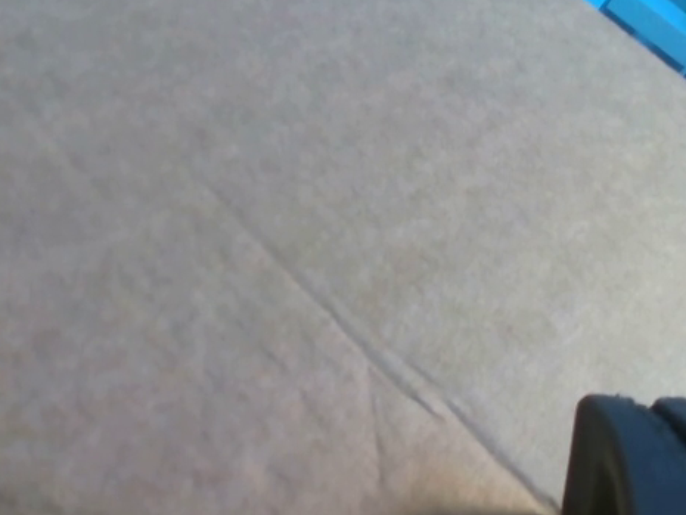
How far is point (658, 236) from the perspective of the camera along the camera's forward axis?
203 millimetres

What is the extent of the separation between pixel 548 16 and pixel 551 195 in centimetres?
7.4

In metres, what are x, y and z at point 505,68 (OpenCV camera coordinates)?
(0.039, -0.046, 0.224)

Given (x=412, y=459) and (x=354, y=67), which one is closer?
(x=412, y=459)

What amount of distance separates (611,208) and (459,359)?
67mm

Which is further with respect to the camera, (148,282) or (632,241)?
(632,241)

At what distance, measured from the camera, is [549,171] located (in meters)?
0.20

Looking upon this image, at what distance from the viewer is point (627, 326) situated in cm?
18.0

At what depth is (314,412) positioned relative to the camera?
0.14m

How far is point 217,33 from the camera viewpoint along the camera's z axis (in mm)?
189

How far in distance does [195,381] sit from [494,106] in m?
0.11

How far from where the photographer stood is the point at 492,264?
17.5 cm

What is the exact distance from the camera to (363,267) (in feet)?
0.53

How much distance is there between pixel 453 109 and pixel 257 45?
46mm

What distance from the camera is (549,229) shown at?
0.19 metres

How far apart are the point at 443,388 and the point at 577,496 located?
0.140 ft

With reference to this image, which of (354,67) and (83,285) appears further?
(354,67)

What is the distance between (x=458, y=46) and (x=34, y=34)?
0.334ft

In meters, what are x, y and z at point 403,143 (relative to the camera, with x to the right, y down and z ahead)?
(0.013, -0.024, 0.189)

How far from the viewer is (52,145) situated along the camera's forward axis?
0.15 m

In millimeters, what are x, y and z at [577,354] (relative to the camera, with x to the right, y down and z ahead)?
(43, 18, 169)
